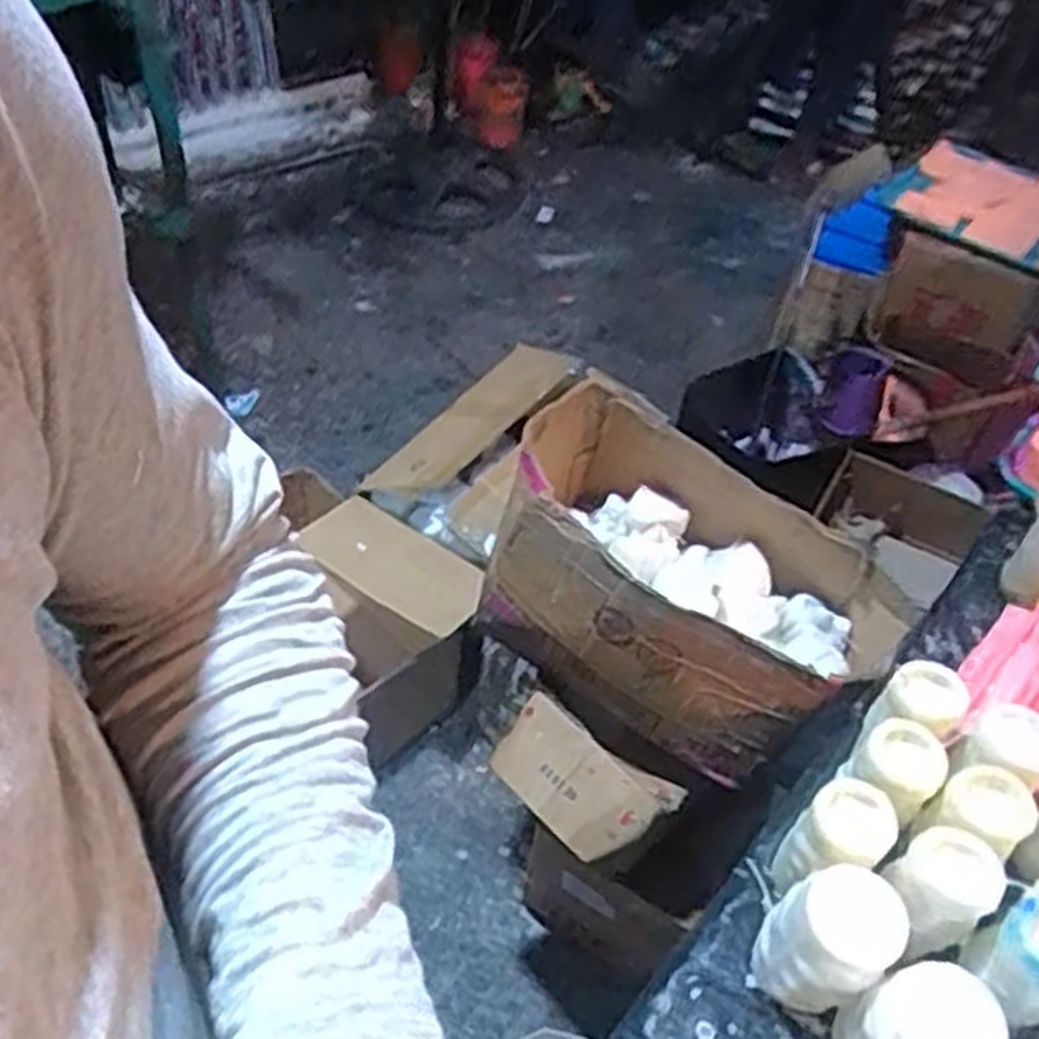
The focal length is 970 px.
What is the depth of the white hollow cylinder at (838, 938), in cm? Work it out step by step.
Endpoints: (771, 999), (888, 882)
Physical size: about 10.2 cm
Size in pixels = sqrt((888 - 771)^2 + (999 - 882)^2) = 165 px
Depth = focal length * physical size / size in pixels = 970 * 10.2 / 165 = 60.0 cm
